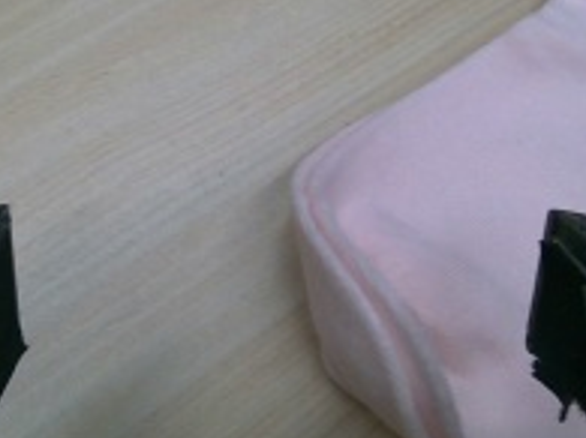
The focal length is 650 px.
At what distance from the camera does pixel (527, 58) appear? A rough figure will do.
Roughly 7 inches.
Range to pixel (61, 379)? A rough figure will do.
Pixel (61, 379) sits about 5 inches away.
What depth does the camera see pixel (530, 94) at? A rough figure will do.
I'd estimate 7 inches.
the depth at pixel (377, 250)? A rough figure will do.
About 6 inches from the camera.
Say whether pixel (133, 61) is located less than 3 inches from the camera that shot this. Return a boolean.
False
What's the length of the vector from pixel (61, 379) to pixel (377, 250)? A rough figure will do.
Estimated: 3 inches.
